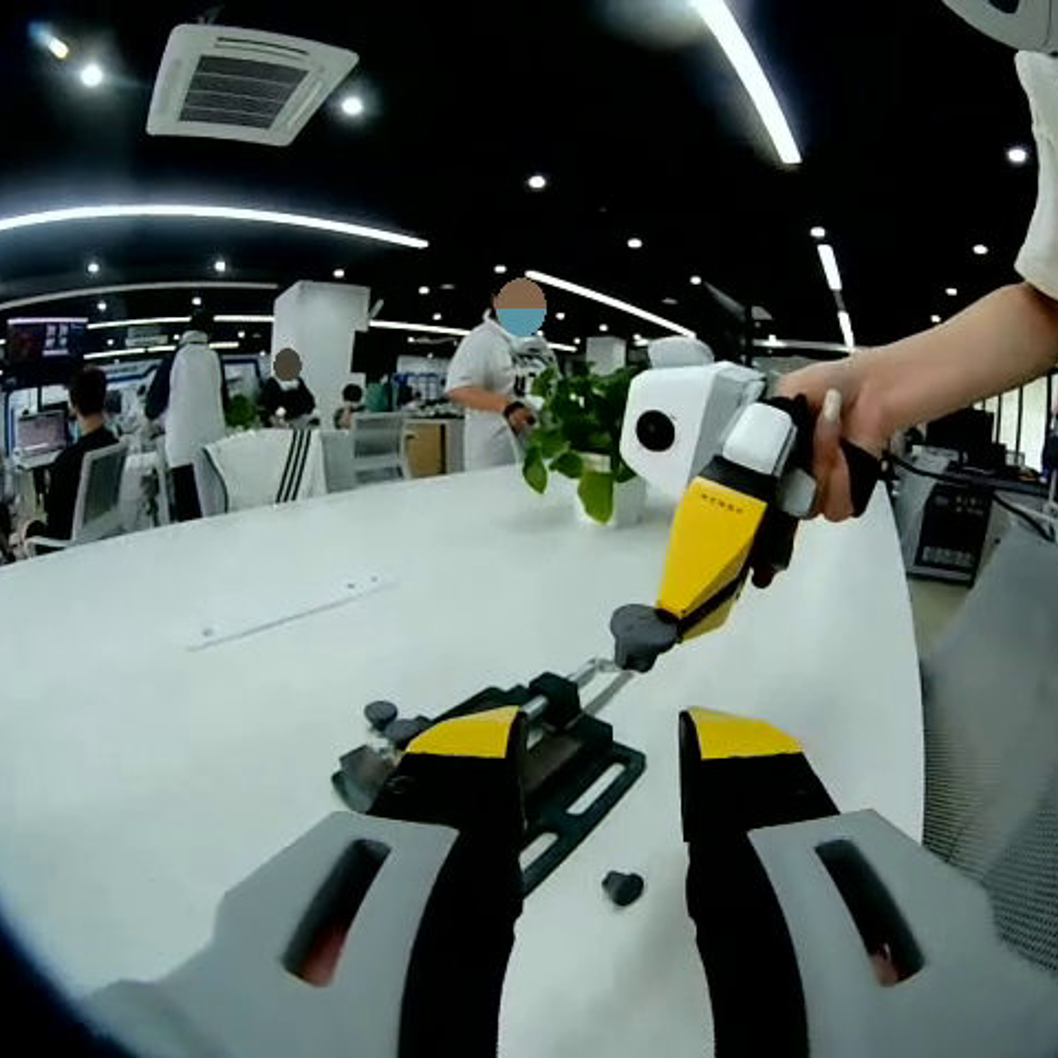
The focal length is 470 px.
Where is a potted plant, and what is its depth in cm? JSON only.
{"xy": [574, 439], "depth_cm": 75.7}
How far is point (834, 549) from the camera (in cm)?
73.7
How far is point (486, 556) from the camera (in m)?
0.65
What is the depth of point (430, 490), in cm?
110.8
